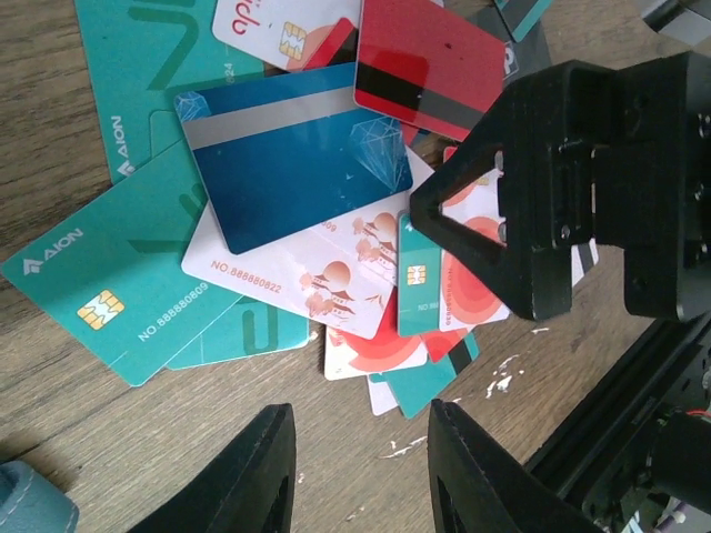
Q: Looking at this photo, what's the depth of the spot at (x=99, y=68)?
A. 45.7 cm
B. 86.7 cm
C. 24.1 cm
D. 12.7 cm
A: D. 12.7 cm
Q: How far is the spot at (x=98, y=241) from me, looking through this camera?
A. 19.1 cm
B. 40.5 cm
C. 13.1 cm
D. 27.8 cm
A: C. 13.1 cm
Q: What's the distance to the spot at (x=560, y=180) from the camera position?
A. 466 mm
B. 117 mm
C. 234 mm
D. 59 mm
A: B. 117 mm
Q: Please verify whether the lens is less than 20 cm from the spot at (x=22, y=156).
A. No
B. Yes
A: B. Yes
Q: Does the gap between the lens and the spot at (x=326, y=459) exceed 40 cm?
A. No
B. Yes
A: A. No
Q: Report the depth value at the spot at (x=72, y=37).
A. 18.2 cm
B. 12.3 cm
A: B. 12.3 cm
